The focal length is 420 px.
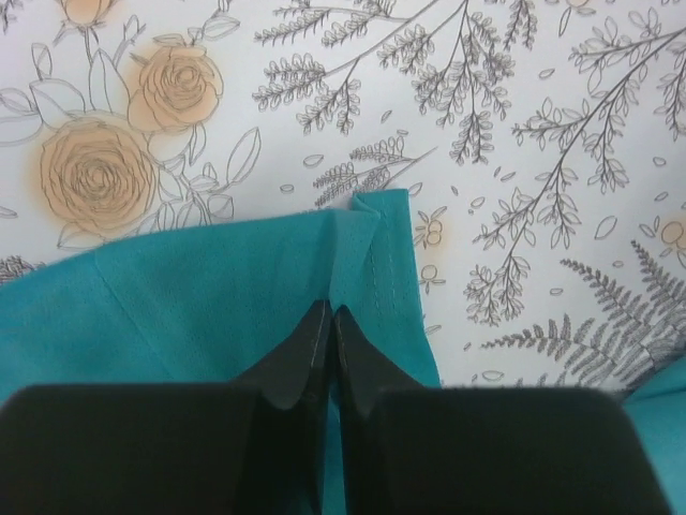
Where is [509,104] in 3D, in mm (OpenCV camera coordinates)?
(61, -55, 146)

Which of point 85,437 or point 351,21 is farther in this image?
point 351,21

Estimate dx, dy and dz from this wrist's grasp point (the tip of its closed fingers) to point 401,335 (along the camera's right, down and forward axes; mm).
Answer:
(26, 9, 3)

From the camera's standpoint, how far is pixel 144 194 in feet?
0.466

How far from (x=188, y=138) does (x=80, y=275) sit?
5.9 centimetres

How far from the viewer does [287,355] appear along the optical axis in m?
0.094

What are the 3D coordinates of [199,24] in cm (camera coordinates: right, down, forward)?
(-4.4, -7.7, 13.5)

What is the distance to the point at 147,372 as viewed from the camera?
5.79 inches

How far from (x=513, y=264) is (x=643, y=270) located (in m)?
0.052

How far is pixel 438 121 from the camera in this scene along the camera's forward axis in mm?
145

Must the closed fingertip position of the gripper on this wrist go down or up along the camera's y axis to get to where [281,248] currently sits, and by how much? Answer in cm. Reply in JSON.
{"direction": "up", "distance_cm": 2.2}

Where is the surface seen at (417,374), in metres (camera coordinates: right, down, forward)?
(0.031, 0.042, 0.155)

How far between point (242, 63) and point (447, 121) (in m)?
0.072

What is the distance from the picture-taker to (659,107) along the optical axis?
0.150 m

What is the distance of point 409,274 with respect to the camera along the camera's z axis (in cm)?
14.9

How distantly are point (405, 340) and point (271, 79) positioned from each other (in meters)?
0.101

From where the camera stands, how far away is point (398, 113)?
0.144m

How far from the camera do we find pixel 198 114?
139mm

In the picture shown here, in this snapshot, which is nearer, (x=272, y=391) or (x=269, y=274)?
(x=272, y=391)

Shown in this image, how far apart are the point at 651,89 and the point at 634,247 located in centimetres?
5.7

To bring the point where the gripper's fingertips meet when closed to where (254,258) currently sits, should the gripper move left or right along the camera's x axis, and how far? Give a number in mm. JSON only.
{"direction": "left", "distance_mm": 26}

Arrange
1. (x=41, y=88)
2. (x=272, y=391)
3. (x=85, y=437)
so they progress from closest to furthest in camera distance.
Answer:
(x=85, y=437), (x=272, y=391), (x=41, y=88)

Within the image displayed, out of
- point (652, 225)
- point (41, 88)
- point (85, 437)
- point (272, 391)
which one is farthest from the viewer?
point (652, 225)

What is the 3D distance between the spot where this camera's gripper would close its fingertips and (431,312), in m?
0.038

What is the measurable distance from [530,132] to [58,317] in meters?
0.176

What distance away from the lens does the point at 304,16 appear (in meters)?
0.137

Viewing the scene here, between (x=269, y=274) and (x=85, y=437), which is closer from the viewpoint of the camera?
(x=85, y=437)
